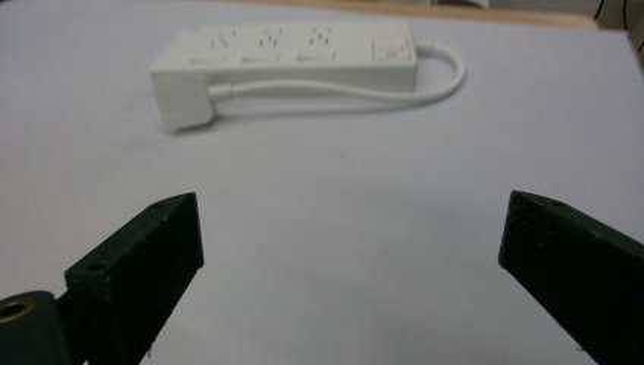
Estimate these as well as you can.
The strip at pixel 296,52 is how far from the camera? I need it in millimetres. ~264 millimetres
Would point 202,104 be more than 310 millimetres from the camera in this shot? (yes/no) no
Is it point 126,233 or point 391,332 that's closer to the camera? point 126,233
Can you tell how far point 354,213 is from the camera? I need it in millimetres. ~179 millimetres
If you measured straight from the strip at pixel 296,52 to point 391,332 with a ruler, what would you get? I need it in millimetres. ~215 millimetres
